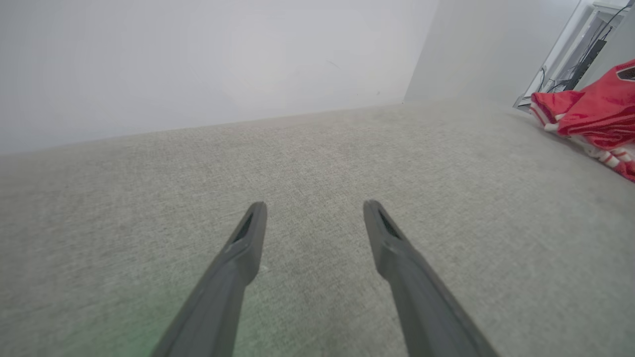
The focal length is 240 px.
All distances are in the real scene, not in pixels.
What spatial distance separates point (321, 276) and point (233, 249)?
6.1cm

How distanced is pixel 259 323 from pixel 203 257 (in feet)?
0.148

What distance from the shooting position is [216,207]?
15.3 cm

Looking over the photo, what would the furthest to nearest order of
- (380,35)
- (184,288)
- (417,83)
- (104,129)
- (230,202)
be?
(417,83) → (380,35) → (104,129) → (230,202) → (184,288)

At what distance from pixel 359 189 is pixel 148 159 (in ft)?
0.550

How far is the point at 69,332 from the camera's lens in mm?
90

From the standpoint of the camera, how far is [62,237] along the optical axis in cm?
12.6

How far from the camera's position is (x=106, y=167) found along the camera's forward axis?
0.179 meters

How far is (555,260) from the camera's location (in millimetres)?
145

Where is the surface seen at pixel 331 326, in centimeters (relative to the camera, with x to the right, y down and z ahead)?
(0.7, 6.8, 10.4)

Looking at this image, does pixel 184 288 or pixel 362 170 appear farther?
pixel 362 170

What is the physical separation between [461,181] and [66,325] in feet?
0.835

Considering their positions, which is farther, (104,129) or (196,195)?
(104,129)

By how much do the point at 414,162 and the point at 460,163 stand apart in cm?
4.7

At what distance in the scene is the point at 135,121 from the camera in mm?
325

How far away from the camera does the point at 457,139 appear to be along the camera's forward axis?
274mm

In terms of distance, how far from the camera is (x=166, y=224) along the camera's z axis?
0.139 metres

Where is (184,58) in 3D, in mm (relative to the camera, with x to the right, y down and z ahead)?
(-174, -150, 320)

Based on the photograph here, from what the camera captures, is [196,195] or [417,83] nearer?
[196,195]

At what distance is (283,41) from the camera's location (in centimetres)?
39.0

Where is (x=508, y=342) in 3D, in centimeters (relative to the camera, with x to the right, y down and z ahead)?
(8.9, 7.9, 10.5)

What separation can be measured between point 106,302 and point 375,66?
1.861 feet

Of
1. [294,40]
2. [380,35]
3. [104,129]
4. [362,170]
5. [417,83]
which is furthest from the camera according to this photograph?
[417,83]
